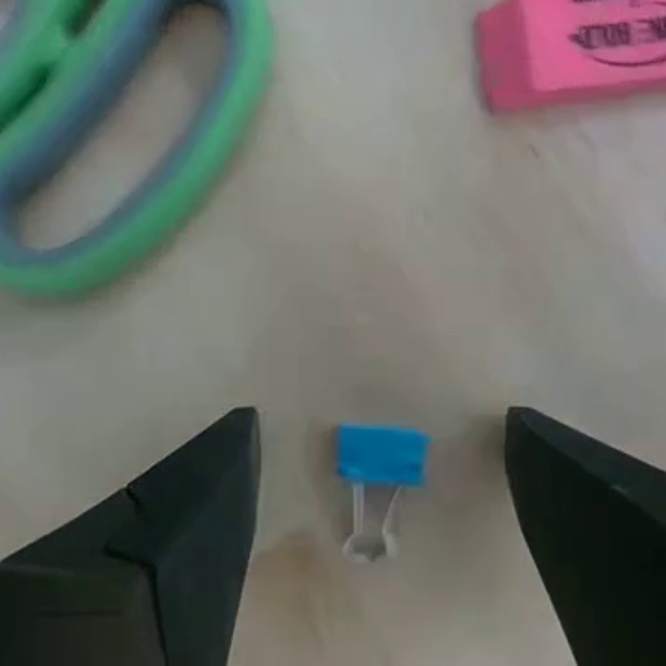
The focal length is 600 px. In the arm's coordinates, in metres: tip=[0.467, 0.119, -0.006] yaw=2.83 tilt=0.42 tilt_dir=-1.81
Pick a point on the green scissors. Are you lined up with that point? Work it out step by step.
Green scissors: pixel (47, 137)
Going straight down, the gripper lands at: (395, 433)
Gap right in the picture ≈ -0.062 m
Gap up in the picture ≈ 0.052 m
Picture right, in the arm's axes = (cos(yaw), sin(yaw)) = (cos(2.83), sin(2.83)) = (-0.952, 0.307)
Picture up, in the arm's axes = (-sin(yaw), cos(yaw)) = (-0.307, -0.952)
Move = gap right × picture right + gap up × picture up = -0.062 × (-0.952, 0.307) + 0.052 × (-0.307, -0.952) = (0.043, -0.069) m
Goal = tip + move = (0.467, 0.119) + (0.043, -0.069) = (0.510, 0.050) m
Distance to move = √(0.043² + (-0.069)²) = 0.081 m
Lined up (within 0.02 m)? 0.081 ≥ 0.02, so no
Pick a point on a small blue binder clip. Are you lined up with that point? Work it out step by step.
Small blue binder clip: pixel (380, 459)
Going straight down, the gripper lands at: (395, 433)
Gap right in the picture ≈ -0.003 m
Gap up in the picture ≈ -0.004 m
Picture right, in the arm's axes = (cos(yaw), sin(yaw)) = (cos(2.83), sin(2.83)) = (-0.952, 0.307)
Picture up, in the arm's axes = (-sin(yaw), cos(yaw)) = (-0.307, -0.952)
Move = gap right × picture right + gap up × picture up = -0.003 × (-0.952, 0.307) + (-0.004) × (-0.307, -0.952) = (0.004, 0.003) m
Goal = tip + move = (0.467, 0.119) + (0.004, 0.003) = (0.471, 0.122) m
Distance to move = √(0.004² + 0.003²) = 0.005 m
Lined up (within 0.02 m)? 0.005 < 0.02, so yes
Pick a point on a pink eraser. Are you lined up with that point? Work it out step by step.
Pink eraser: pixel (616, 45)
Going straight down, the gripper lands at: (395, 433)
Gap right in the picture ≈ 0.041 m
Gap up in the picture ≈ 0.070 m
Picture right, in the arm's axes = (cos(yaw), sin(yaw)) = (cos(2.83), sin(2.83)) = (-0.952, 0.307)
Picture up, in the arm's axes = (-sin(yaw), cos(yaw)) = (-0.307, -0.952)
Move = gap right × picture right + gap up × picture up = 0.041 × (-0.952, 0.307) + 0.070 × (-0.307, -0.952) = (-0.061, -0.054) m
Goal = tip + move = (0.467, 0.119) + (-0.061, -0.054) = (0.406, 0.065) m
Distance to move = √((-0.061)² + (-0.054)²) = 0.081 m
Lined up (within 0.02 m)? 0.081 ≥ 0.02, so no
